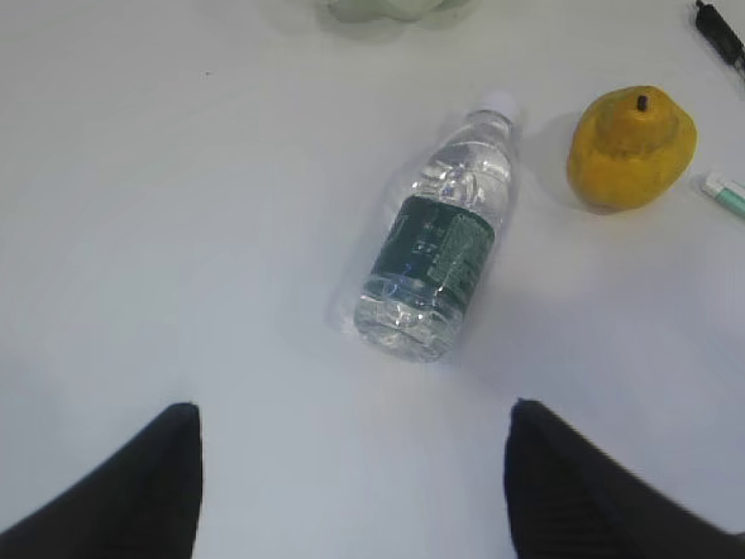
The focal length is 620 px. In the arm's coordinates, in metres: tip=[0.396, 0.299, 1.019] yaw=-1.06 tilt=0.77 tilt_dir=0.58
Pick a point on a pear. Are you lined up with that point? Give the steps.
Pear: pixel (631, 148)
Spot straight below the gripper: (376, 511)
Gap right in the image ≈ 0.147 m
Gap up in the image ≈ 0.188 m
Image right, in the arm's axes = (cos(yaw), sin(yaw)) = (cos(-1.06), sin(-1.06)) = (0.489, -0.872)
Image up, in the arm's axes = (-sin(yaw), cos(yaw)) = (0.872, 0.489)
Move = gap right · image right + gap up · image up = 0.147 · (0.489, -0.872) + 0.188 · (0.872, 0.489) = (0.236, -0.036) m
Goal = tip + move = (0.396, 0.299) + (0.236, -0.036) = (0.632, 0.263) m
Length of the move = √(0.236² + (-0.036)²) = 0.239 m
Lined up (within 0.02 m)? 0.239 ≥ 0.02, so no
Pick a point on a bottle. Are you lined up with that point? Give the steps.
Bottle: pixel (435, 242)
Spot straight below the gripper: (376, 511)
Gap right in the image ≈ 0.036 m
Gap up in the image ≈ 0.137 m
Image right, in the arm's axes = (cos(yaw), sin(yaw)) = (cos(-1.06), sin(-1.06)) = (0.489, -0.872)
Image up, in the arm's axes = (-sin(yaw), cos(yaw)) = (0.872, 0.489)
Move = gap right · image right + gap up · image up = 0.036 · (0.489, -0.872) + 0.137 · (0.872, 0.489) = (0.137, 0.036) m
Goal = tip + move = (0.396, 0.299) + (0.137, 0.036) = (0.533, 0.335) m
Length of the move = √(0.137² + 0.036²) = 0.142 m
Lined up (within 0.02 m)? 0.142 ≥ 0.02, so no
